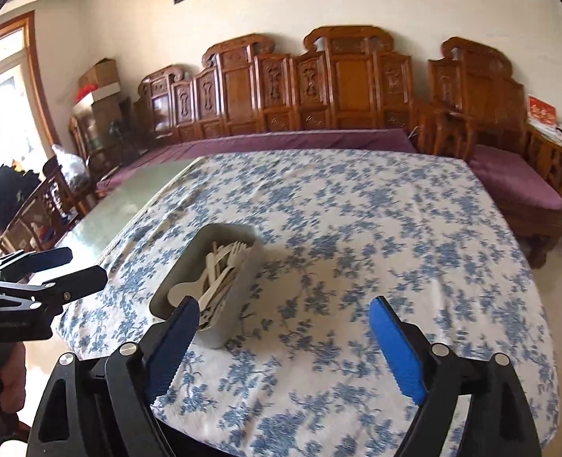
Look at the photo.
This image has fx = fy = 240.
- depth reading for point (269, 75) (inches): 49.6
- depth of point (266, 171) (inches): 27.3
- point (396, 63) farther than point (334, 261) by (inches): 23.6
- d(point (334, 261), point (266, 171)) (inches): 15.5
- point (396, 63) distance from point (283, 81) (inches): 26.5
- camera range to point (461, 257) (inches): 13.4
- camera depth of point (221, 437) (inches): 7.7
